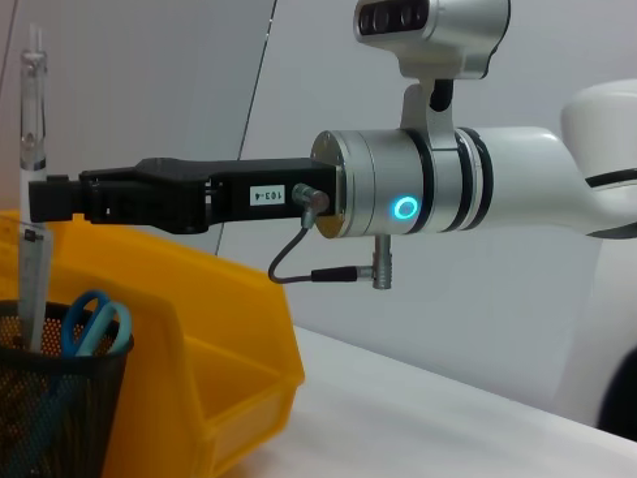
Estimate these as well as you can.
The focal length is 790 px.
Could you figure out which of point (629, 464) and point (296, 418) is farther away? Point (629, 464)
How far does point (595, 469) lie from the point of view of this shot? 69.0 centimeters
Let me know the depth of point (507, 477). 62.5 centimeters
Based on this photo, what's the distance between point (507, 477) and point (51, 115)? 43.9 centimeters
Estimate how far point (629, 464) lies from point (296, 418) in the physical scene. 31.3 centimeters
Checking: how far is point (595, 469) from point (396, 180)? 39.3 centimeters
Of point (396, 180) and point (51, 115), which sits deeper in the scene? Point (51, 115)
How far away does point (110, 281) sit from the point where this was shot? 42.3 centimeters
